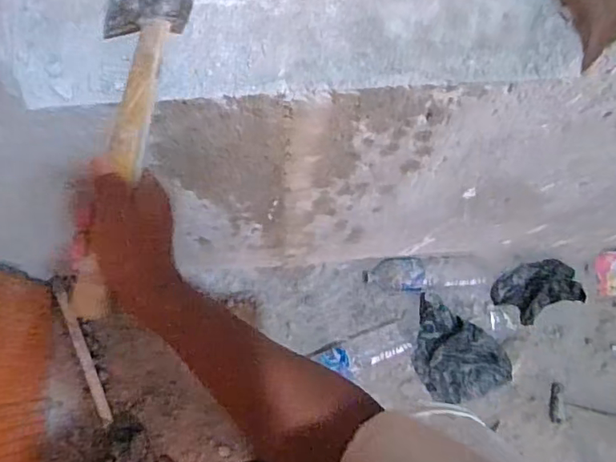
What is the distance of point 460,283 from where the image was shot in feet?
4.588

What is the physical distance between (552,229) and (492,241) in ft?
0.449

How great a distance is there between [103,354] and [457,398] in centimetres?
87.5

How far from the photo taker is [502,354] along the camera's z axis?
133.3 cm

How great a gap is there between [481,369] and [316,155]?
0.876 metres

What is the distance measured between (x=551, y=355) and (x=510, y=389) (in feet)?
0.500

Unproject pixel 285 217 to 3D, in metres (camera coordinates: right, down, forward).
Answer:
(-0.039, -0.024, 0.931)

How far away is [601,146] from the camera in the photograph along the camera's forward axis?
737 millimetres

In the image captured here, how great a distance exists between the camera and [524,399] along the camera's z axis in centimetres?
133.4

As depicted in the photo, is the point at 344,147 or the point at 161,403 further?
the point at 161,403

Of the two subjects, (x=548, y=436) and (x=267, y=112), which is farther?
(x=548, y=436)

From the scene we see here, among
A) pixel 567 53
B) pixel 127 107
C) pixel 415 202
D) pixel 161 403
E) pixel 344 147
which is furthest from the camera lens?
pixel 161 403

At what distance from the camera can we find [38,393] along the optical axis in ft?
4.007

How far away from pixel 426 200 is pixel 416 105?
0.355m

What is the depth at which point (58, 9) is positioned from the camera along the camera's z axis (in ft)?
1.625

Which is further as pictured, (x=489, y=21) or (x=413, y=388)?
(x=413, y=388)

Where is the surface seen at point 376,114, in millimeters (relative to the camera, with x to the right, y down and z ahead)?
(72, -124, 569)

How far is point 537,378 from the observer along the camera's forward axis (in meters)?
1.354

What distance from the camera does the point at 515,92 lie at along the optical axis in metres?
0.548

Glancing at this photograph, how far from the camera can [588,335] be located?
1.387 m

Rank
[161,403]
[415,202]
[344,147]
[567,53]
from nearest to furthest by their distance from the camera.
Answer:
[567,53], [344,147], [415,202], [161,403]

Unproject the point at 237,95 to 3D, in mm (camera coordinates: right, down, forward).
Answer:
(-67, -129, 506)

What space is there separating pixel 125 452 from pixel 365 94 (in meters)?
1.089
